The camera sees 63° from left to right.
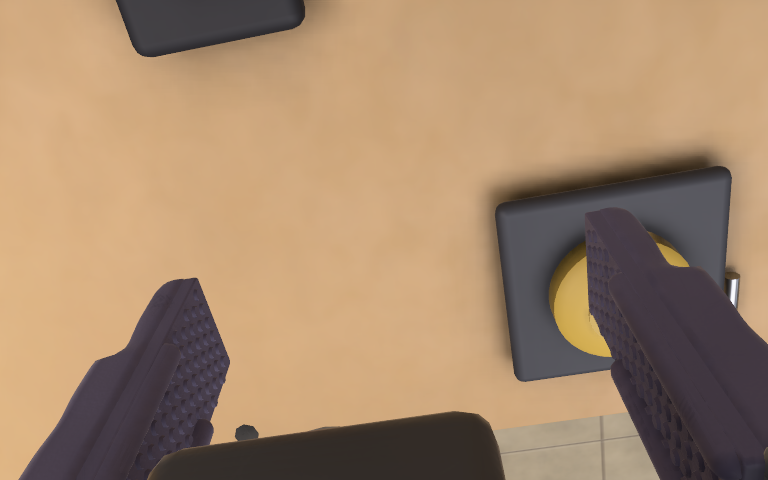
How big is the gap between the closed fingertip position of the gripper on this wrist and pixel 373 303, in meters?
0.28

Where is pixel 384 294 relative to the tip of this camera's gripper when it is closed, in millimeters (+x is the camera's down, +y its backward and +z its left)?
(24, -270, 3)

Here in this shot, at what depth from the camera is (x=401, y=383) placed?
464 mm

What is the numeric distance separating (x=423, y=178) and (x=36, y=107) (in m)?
0.23

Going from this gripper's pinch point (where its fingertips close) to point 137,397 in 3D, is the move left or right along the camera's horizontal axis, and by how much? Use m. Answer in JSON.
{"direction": "left", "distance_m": 0.049}

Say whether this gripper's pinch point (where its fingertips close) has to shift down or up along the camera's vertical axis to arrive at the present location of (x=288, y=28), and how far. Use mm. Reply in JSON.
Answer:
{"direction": "up", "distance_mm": 121}

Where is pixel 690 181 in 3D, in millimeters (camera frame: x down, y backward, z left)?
(-34, -365, -180)

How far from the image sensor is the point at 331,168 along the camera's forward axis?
1.262 ft

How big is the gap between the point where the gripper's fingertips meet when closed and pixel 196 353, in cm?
5.0

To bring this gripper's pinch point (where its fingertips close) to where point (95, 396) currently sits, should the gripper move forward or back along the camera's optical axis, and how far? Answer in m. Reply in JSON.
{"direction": "back", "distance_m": 0.039}

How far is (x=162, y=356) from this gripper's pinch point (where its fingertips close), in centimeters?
5.8

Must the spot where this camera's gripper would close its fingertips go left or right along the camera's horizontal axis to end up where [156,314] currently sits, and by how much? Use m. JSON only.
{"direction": "left", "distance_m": 0.054}

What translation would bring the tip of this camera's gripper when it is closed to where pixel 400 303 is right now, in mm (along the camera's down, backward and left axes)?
(31, -273, -9)

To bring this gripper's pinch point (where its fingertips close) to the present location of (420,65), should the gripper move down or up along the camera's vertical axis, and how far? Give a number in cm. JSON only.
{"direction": "up", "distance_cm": 11.2}

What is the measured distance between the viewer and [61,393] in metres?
0.47

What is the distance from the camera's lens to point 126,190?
15.45 inches

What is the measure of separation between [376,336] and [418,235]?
0.09m

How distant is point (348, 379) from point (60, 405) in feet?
0.73

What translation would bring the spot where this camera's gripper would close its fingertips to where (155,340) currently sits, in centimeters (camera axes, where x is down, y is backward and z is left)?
(0.8, 2.5, 5.2)

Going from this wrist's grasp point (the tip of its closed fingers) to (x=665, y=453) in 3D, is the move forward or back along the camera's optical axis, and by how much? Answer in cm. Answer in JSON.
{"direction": "back", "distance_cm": 4.7}
